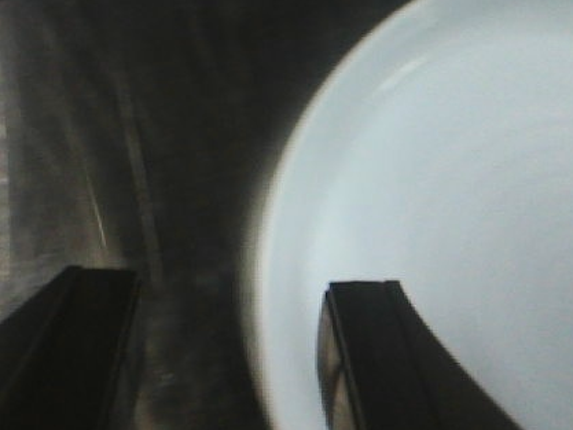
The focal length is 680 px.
- what depth is the spot at (175,357) at
- 18.5cm.
- Give me the depth of the spot at (59,309).
- 9.2cm.
- Of the spot at (371,397) and the spot at (423,263), is the latter farther from the camera?
- Yes.
- Say the depth of the spot at (535,337).
- 18.8cm.
- Along the viewing direction, how far away is the spot at (114,147)?
- 18.7cm.
- How far is the spot at (59,309) to the spot at (114,147)?
- 10.2cm.
